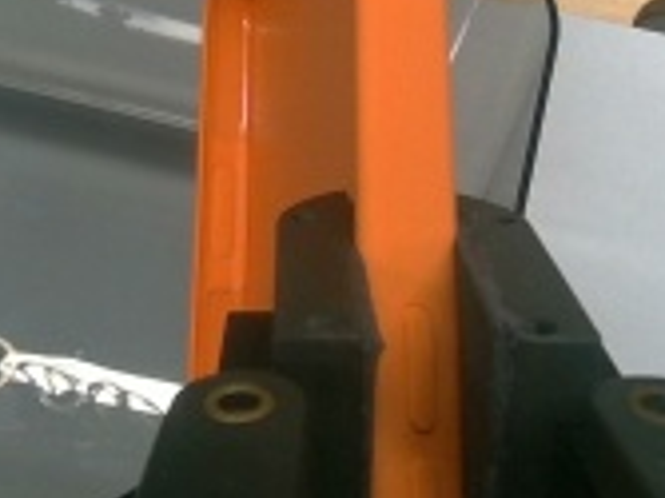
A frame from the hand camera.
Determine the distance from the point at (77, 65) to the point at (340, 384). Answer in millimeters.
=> About 215 millimeters apart.
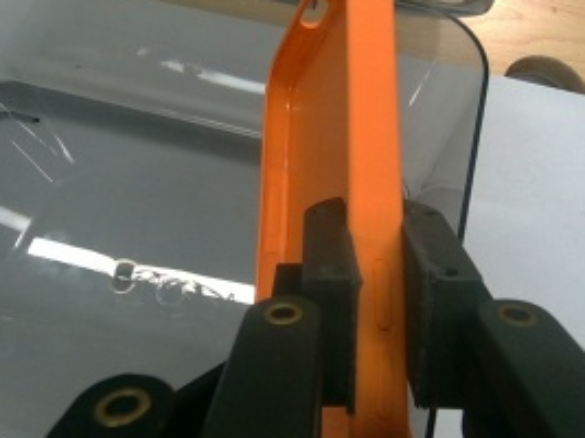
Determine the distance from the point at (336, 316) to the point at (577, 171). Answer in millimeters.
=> About 204 millimeters apart.
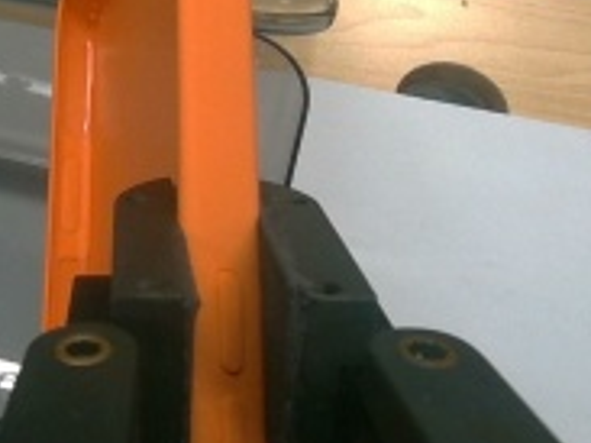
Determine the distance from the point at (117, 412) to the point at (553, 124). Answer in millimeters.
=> About 286 millimeters apart.
